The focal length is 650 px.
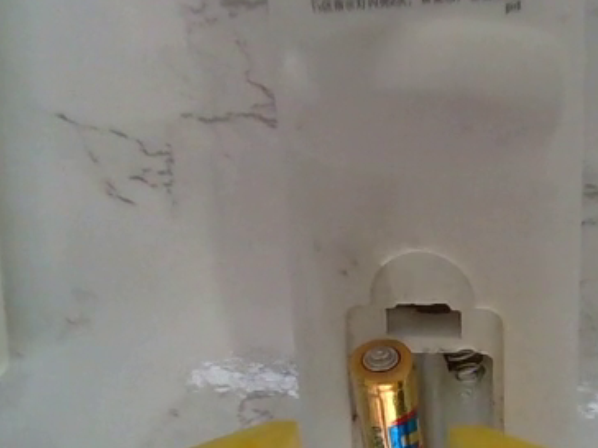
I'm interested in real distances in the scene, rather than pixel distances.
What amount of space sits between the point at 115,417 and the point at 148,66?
7.9cm

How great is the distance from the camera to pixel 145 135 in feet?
0.432

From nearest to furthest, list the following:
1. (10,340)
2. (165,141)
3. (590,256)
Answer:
(590,256), (165,141), (10,340)

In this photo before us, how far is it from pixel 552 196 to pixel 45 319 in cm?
11.3

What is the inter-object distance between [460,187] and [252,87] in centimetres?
4.7

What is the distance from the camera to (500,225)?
0.095 m

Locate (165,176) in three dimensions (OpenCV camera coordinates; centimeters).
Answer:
(-2.6, -1.0, 13.3)

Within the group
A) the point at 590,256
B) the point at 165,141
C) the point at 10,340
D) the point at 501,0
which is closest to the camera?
the point at 501,0

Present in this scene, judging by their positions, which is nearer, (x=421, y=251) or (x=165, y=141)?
(x=421, y=251)

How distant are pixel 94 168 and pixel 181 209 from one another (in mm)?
21

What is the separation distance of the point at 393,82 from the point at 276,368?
0.222 ft

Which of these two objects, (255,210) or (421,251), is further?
(255,210)

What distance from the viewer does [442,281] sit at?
9.9 cm

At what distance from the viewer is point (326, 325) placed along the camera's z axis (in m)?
0.106

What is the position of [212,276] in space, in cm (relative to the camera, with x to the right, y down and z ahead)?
(-1.7, 1.1, 13.5)

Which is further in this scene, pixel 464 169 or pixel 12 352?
pixel 12 352

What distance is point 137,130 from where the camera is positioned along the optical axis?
0.433 ft

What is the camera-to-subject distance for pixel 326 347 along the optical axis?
0.350ft

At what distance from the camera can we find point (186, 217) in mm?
133

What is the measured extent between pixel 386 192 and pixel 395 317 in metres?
0.021

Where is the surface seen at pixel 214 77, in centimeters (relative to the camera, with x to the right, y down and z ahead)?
(-1.6, -2.8, 12.4)

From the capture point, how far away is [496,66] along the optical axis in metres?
0.089

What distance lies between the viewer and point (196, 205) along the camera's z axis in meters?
0.132
